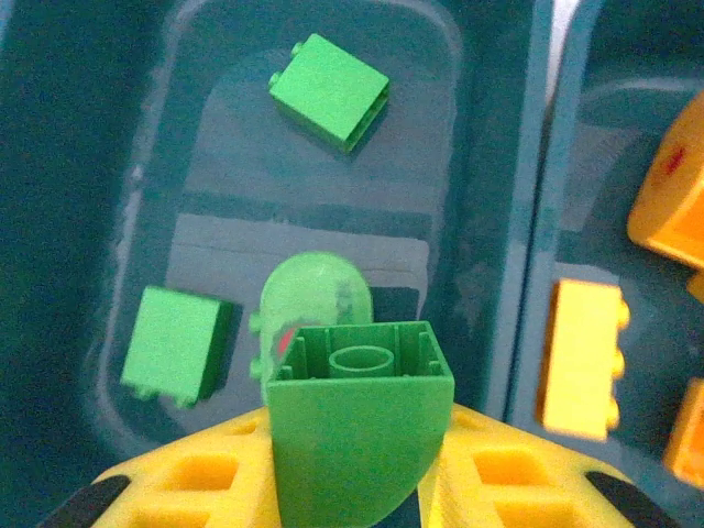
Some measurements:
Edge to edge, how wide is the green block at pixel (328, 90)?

4.0 cm

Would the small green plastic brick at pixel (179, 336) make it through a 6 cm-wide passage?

yes

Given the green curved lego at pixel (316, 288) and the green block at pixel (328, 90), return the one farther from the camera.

the green block

